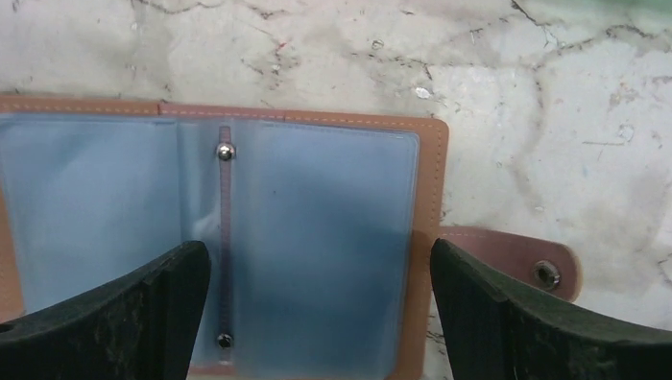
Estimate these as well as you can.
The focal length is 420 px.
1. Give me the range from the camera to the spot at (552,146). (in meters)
roughly 0.159 m
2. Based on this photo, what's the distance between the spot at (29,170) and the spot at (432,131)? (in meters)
roughly 0.142 m
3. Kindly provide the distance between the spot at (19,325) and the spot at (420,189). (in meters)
roughly 0.124 m
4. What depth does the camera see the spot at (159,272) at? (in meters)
roughly 0.109 m
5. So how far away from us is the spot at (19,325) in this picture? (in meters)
roughly 0.074 m
